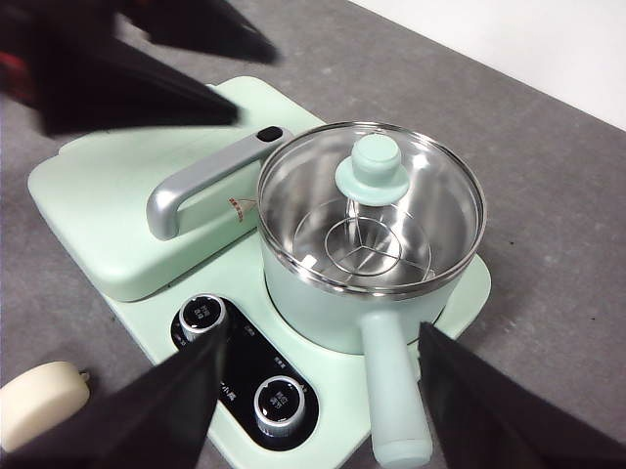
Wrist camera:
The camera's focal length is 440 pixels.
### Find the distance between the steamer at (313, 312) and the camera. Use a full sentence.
From the viewpoint of this photo, the steamer at (313, 312) is 0.293m away.

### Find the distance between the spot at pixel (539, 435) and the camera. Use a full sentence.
From the viewpoint of this photo, the spot at pixel (539, 435) is 0.071m away.

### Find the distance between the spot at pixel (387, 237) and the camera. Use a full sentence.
From the viewpoint of this photo, the spot at pixel (387, 237) is 0.306m away.

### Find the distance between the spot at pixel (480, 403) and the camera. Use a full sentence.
From the viewpoint of this photo, the spot at pixel (480, 403) is 0.083m away.

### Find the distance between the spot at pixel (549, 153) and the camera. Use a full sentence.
From the viewpoint of this photo, the spot at pixel (549, 153) is 0.576m away.

